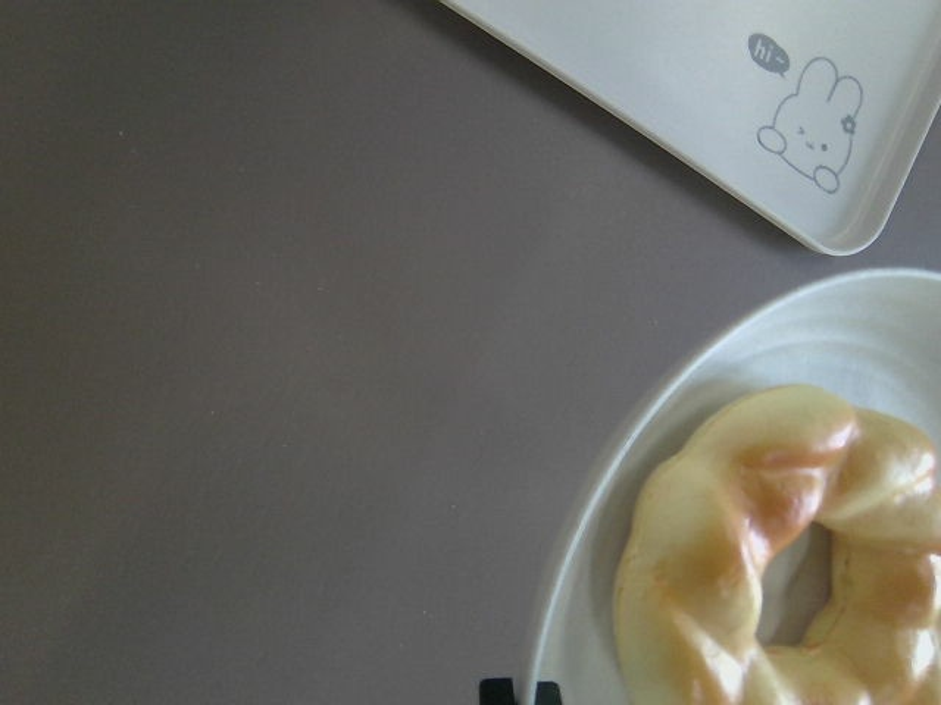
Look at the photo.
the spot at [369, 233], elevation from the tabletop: 0 millimetres
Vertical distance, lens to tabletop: 316 millimetres
